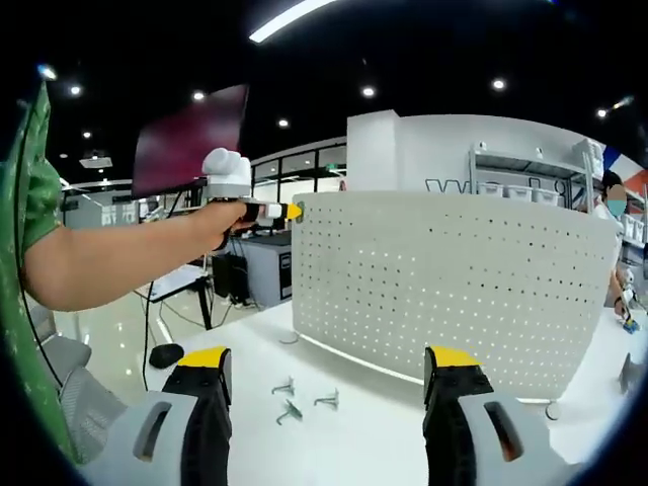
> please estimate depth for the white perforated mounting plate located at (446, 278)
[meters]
Somewhere near 0.314 meters.
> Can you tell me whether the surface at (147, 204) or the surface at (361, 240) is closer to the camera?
The nearer one is the surface at (361, 240).
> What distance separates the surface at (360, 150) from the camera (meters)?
It's 2.647 meters away.
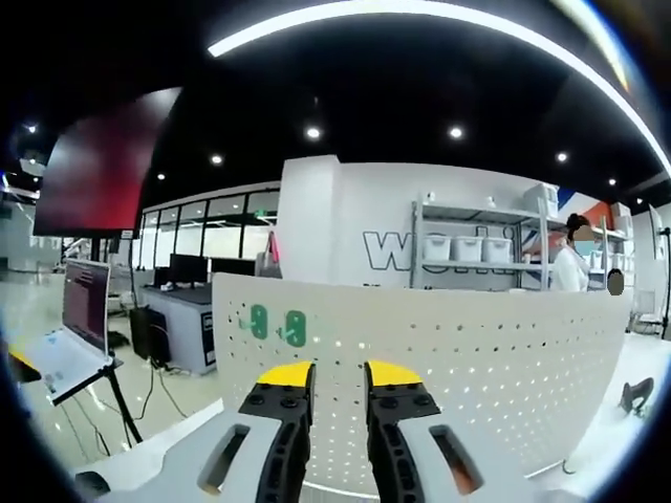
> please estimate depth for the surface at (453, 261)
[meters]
Somewhere near 1.873 meters.
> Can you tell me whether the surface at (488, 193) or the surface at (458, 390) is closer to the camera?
The nearer one is the surface at (458, 390).
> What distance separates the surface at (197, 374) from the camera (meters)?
It's 1.641 meters away.
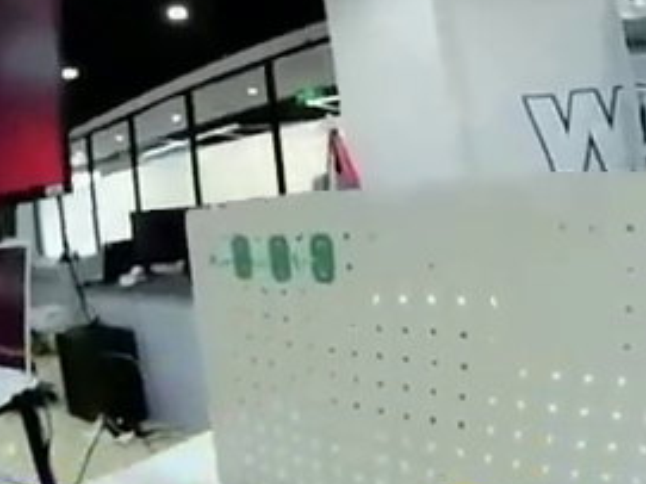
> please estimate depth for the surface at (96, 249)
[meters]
Somewhere near 5.580 meters.
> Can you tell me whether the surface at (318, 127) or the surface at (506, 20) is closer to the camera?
The nearer one is the surface at (506, 20).
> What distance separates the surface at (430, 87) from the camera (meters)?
It's 2.591 meters away.
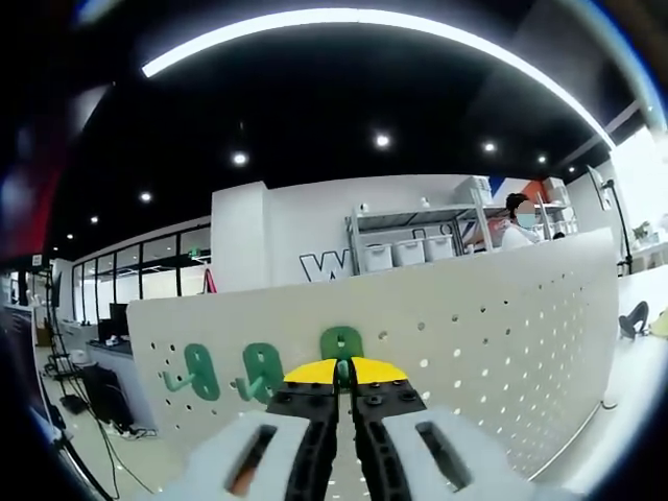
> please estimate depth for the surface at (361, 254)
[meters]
Somewhere near 1.958 meters.
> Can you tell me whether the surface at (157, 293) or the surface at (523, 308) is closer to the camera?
The nearer one is the surface at (523, 308).
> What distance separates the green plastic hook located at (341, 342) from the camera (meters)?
It's 0.124 meters away.
